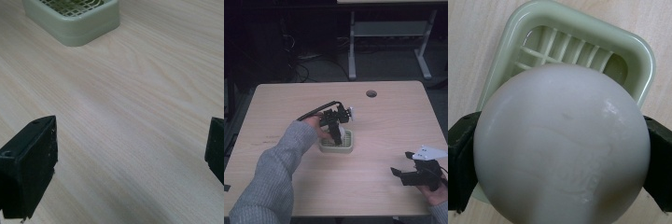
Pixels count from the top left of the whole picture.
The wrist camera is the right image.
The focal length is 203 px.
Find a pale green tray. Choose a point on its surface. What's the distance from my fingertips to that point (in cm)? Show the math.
Where the fingertips would meet: at (554, 125), depth ≈ 11.4 cm
Pale green tray: at (645, 60), depth ≈ 10.8 cm
Forward = object depth - fingertip depth = 10.8 - 11.4 = -0.6 cm
Right of the fingertips ≈ 4.9 cm
Down from the fingertips ≈ -3.5 cm
Straight-line distance = √(forward² + right² + down²) = √((-0.6)² + 4.9² + (-3.5)²) = 6.1 cm
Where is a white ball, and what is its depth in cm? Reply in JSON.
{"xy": [562, 144], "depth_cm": 6.6}
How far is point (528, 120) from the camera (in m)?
0.07
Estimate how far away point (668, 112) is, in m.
0.14
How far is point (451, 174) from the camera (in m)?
0.07
